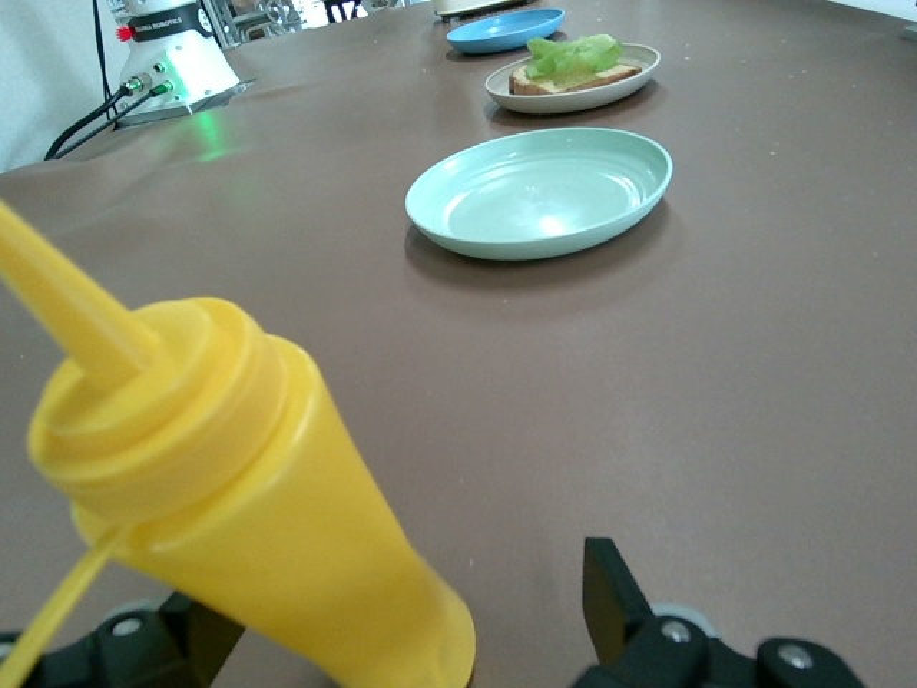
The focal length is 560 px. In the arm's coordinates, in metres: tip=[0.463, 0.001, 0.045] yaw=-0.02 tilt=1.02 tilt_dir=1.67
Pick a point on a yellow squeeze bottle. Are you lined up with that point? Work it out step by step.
Yellow squeeze bottle: pixel (192, 437)
Where the gripper would land if lowered vertically: (446, 594)
Gap right in the image: about -0.010 m
Gap up in the image: about -0.036 m, after correcting for the viewing angle (in raw pixels, the point is above the landing spot)
Image right, in the arm's axes = (cos(yaw), sin(yaw)) = (cos(-0.02), sin(-0.02)) = (1.000, -0.020)
Image up, in the arm's axes = (-sin(yaw), cos(yaw)) = (0.020, 1.000)
Move = gap right * image right + gap up * image up = -0.010 * (1.000, -0.020) + (-0.036) * (0.020, 1.000) = (-0.011, -0.036) m
Goal = tip + move = (0.463, 0.001) + (-0.011, -0.036) = (0.452, -0.035) m
Length of the move = sqrt((-0.011)^2 + (-0.036)^2) = 0.038 m
Lined up (within 0.02 m)? 0.038 >= 0.02, so no
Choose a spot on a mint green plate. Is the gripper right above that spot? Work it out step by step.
Mint green plate: pixel (549, 192)
Where the gripper would land if lowered vertically: (446, 594)
Gap right in the image: about 0.077 m
Gap up in the image: about 0.328 m
Image right, in the arm's axes = (cos(yaw), sin(yaw)) = (cos(-0.02), sin(-0.02)) = (1.000, -0.020)
Image up, in the arm's axes = (-sin(yaw), cos(yaw)) = (0.020, 1.000)
Move = gap right * image right + gap up * image up = 0.077 * (1.000, -0.020) + 0.328 * (0.020, 1.000) = (0.084, 0.326) m
Goal = tip + move = (0.463, 0.001) + (0.084, 0.326) = (0.547, 0.327) m
Length of the move = sqrt(0.084^2 + 0.326^2) = 0.337 m
Lined up (within 0.02 m)? 0.337 >= 0.02, so no
